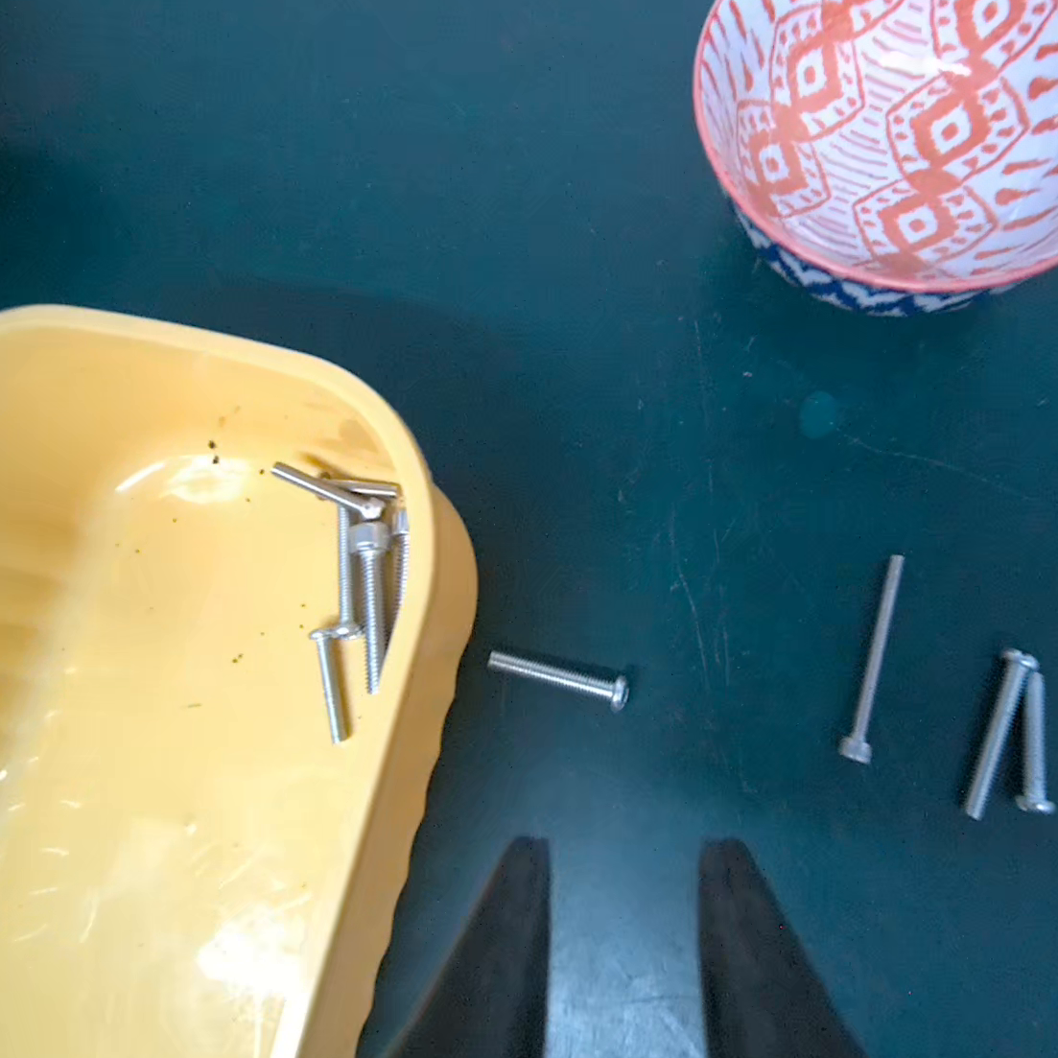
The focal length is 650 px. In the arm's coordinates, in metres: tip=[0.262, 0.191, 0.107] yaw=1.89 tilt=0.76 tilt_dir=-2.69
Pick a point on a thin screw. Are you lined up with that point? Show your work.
Thin screw: at (505, 662)
Going straight down, the gripper lands at: (649, 805)
Gap right in the picture ≈ -0.043 m
Gap up in the picture ≈ 0.038 m
Picture right, in the arm's axes = (cos(yaw), sin(yaw)) = (cos(1.89), sin(1.89)) = (-0.314, 0.949)
Picture up, in the arm's axes = (-sin(yaw), cos(yaw)) = (-0.949, -0.314)
Move = gap right * picture right + gap up * picture up = -0.043 * (-0.314, 0.949) + 0.038 * (-0.949, -0.314) = (-0.023, -0.053) m
Target = tip + move = (0.262, 0.191) + (-0.023, -0.053) = (0.239, 0.138) m
Distance to move = sqrt((-0.023)^2 + (-0.053)^2) = 0.058 m
Lined up (within 0.02 m)? 0.058 >= 0.02, so no
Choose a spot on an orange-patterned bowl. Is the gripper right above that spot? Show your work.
Orange-patterned bowl: at (939, 103)
Going straight down, the gripper lands at: (649, 805)
Gap right in the picture ≈ 0.099 m
Gap up in the picture ≈ 0.201 m
Picture right, in the arm's axes = (cos(yaw), sin(yaw)) = (cos(1.89), sin(1.89)) = (-0.314, 0.949)
Picture up, in the arm's axes = (-sin(yaw), cos(yaw)) = (-0.949, -0.314)
Move = gap right * picture right + gap up * picture up = 0.099 * (-0.314, 0.949) + 0.201 * (-0.949, -0.314) = (-0.222, 0.031) m
Target = tip + move = (0.262, 0.191) + (-0.222, 0.031) = (0.040, 0.222) m
Distance to move = sqrt((-0.222)^2 + 0.031^2) = 0.224 m
Lined up (within 0.02 m)? 0.224 >= 0.02, so no
